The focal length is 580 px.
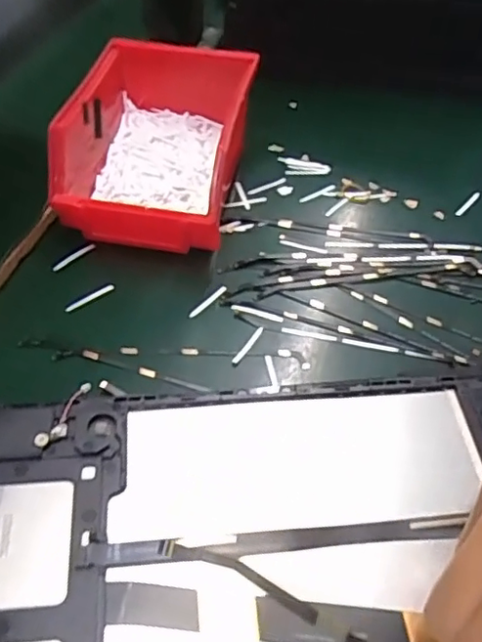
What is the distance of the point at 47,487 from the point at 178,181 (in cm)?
24.8

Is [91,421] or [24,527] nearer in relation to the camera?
[24,527]

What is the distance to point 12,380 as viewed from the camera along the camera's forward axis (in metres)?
0.322

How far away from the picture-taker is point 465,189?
43.2 cm

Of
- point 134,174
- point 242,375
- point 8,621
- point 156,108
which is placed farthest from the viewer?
point 156,108

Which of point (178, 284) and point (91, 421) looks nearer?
point (91, 421)

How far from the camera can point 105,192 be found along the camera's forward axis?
39.6cm

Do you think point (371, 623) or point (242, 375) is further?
point (242, 375)

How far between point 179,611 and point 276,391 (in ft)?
0.292

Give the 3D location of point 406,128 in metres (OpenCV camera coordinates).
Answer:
(0.138, -0.161, 0.501)

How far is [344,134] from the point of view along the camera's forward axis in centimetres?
49.7

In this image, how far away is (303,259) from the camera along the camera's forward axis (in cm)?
38.0

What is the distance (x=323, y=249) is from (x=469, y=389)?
178mm

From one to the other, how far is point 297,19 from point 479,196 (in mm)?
224

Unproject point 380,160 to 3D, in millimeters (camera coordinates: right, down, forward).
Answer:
(110, -125, 468)

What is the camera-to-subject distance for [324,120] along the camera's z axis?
1.663 feet

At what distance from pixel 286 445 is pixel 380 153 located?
305 millimetres

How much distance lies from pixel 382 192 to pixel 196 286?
16.4 cm

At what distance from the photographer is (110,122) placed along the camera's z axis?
1.413 ft

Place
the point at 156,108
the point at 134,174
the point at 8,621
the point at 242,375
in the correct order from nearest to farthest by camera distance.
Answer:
the point at 8,621
the point at 242,375
the point at 134,174
the point at 156,108

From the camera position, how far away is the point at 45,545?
0.618 feet

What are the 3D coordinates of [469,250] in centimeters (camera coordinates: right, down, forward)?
(15.1, -4.6, 39.2)

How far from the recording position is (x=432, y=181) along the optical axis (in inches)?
17.40
